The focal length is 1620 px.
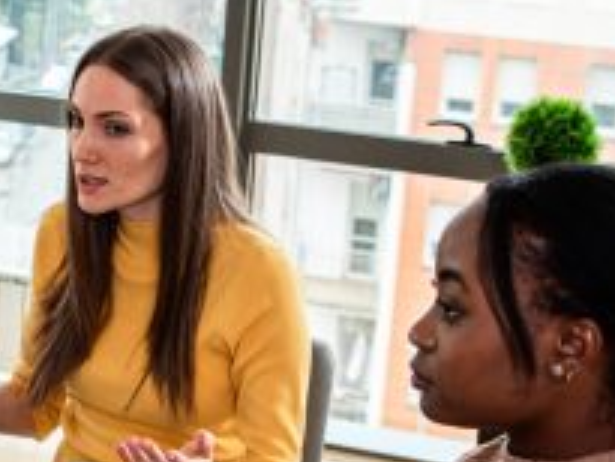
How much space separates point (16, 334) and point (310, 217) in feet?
2.95

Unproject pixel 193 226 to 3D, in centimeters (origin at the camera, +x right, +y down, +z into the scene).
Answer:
(-17, -1, 235)

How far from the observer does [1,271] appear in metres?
4.53

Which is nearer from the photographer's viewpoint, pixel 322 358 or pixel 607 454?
pixel 607 454

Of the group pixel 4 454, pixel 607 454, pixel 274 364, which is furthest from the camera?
pixel 4 454

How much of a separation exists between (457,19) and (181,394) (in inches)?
88.7

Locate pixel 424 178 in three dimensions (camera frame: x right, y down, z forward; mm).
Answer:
(311, -142, 4432)

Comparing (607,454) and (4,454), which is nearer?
(607,454)

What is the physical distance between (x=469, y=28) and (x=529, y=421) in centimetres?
273

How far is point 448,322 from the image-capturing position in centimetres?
173

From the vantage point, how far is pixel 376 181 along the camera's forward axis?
4.50m

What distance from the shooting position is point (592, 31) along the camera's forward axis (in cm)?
427

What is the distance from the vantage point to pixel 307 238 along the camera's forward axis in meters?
4.61

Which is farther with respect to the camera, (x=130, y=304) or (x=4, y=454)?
(x=4, y=454)

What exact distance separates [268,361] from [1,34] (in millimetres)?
2695

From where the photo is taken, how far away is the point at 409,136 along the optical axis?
440 cm

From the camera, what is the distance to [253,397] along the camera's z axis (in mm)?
2275

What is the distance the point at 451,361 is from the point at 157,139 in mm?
795

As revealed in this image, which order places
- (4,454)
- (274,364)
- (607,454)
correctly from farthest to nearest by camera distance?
1. (4,454)
2. (274,364)
3. (607,454)

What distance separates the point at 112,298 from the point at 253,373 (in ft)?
0.87

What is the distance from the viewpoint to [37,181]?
189 inches

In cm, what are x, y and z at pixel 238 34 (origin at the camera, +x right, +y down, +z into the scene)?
(-19, -54, 445)

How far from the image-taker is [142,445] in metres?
1.92
